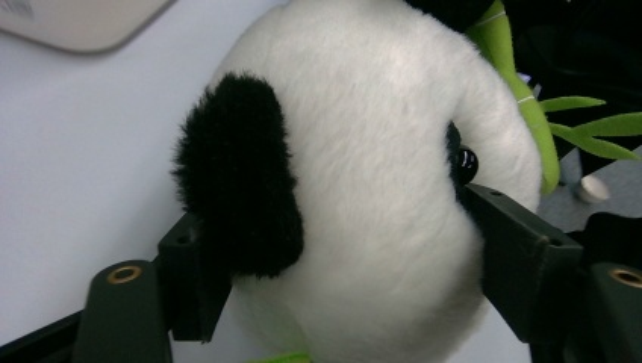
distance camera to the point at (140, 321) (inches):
2
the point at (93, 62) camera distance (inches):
9
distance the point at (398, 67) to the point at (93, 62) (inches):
9
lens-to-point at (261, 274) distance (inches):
3
